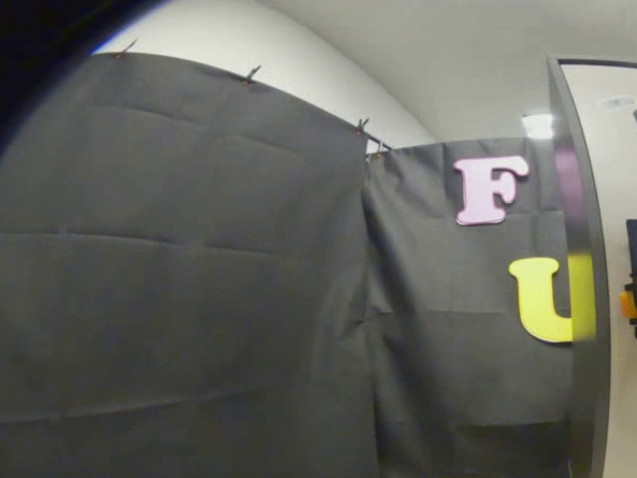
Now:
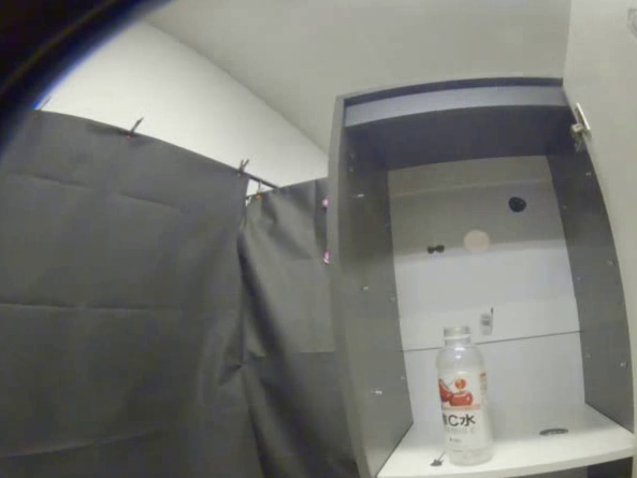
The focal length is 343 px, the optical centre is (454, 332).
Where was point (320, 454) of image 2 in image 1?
[438, 416]
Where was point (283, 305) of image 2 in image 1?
[413, 263]
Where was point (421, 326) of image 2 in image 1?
hidden
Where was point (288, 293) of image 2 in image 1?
[419, 251]
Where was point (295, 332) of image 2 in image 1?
[426, 290]
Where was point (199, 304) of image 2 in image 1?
[324, 255]
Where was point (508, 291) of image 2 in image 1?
out of view
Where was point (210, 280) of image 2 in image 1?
[335, 232]
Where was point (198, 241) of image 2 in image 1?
[324, 192]
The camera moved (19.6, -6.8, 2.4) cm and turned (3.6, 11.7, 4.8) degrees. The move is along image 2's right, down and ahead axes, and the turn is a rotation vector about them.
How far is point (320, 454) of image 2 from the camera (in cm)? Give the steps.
In image 1: (438, 416)
Lens distortion: too large to triangulate
Depth ≈ 98.1 cm
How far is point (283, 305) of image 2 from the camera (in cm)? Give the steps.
In image 1: (413, 263)
Lens distortion: too large to triangulate
Depth ≈ 104.6 cm
